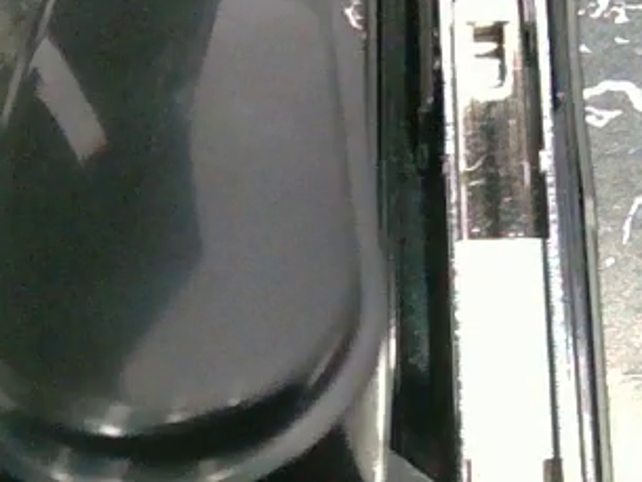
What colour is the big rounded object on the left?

Dark grey to black

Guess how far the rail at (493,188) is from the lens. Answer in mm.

The camera is 137 mm from the rail at (493,188).

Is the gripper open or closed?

I can't tell, as no gripper fingers can be clearly made out.

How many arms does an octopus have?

Eight

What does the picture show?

A blurry close-up of a glossy dark rounded object on the left, beside a long upright strip with shiny metallic and white parts, with a mottled grey surface at the right edge.

